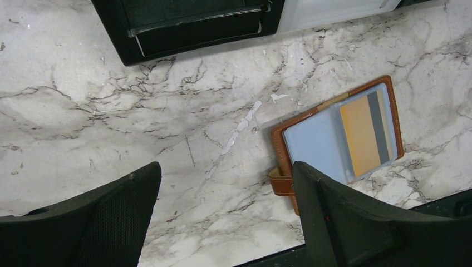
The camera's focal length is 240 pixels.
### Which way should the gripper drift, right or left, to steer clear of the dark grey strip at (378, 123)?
Left

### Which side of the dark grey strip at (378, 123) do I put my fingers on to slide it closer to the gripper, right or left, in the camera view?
Right

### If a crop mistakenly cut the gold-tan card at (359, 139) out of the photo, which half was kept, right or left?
Left

